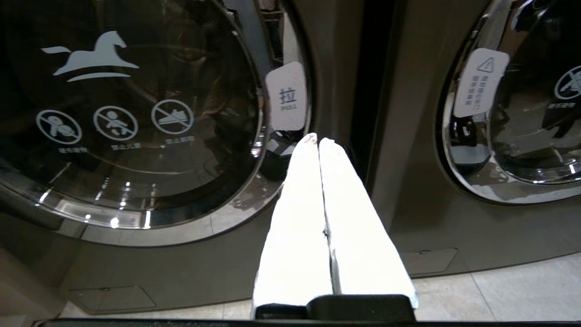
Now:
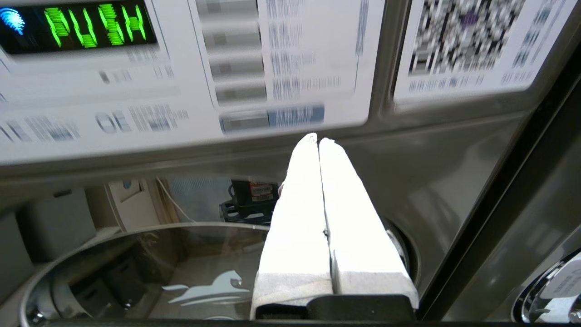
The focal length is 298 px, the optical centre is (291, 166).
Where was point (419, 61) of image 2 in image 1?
out of view
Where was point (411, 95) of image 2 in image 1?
out of view
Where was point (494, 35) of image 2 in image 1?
out of view
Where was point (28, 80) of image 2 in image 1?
out of view
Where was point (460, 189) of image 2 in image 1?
out of view
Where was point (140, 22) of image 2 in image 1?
out of view
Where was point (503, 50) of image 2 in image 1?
out of view
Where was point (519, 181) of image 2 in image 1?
out of view
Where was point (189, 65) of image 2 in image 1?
out of view
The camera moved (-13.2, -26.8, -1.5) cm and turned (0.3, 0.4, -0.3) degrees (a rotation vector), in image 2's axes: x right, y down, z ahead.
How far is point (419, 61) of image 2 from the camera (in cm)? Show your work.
Same point in image 1: out of view, so can't triangulate
Estimated depth ≈ 18.1 cm
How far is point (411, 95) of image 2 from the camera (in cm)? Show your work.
Same point in image 1: out of view, so can't triangulate
Estimated depth ≈ 19.5 cm
